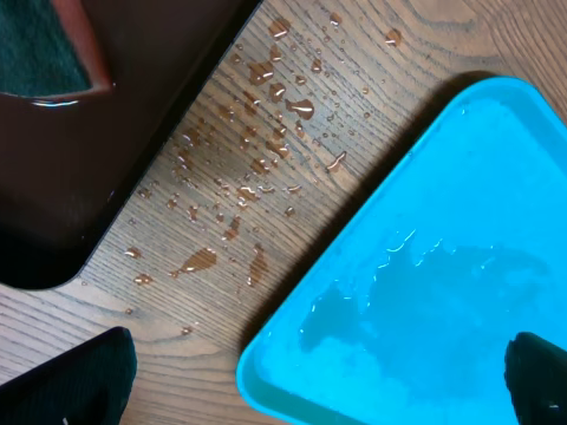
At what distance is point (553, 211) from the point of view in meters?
0.288

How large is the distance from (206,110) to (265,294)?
5.19 inches

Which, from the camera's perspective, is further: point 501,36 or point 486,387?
point 486,387

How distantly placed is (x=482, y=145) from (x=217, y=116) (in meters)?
0.179

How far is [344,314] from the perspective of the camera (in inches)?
11.48

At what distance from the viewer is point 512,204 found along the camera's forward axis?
279 mm

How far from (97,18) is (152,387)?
0.801 ft

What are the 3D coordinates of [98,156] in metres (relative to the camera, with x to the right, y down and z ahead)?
(-0.102, -0.031, 0.222)

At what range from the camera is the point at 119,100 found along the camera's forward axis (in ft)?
0.700

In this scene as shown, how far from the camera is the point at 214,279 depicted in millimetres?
266

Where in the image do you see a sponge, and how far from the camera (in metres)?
(30, 47), 0.175 metres

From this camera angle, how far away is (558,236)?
29.9 cm

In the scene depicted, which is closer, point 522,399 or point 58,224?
point 522,399

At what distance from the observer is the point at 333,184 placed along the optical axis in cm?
25.4

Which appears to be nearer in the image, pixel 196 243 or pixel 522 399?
pixel 522 399

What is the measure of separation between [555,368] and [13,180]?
25.3cm

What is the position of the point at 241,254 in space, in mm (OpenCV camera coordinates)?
(-28, 28, 262)

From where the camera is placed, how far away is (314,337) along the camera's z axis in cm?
29.6
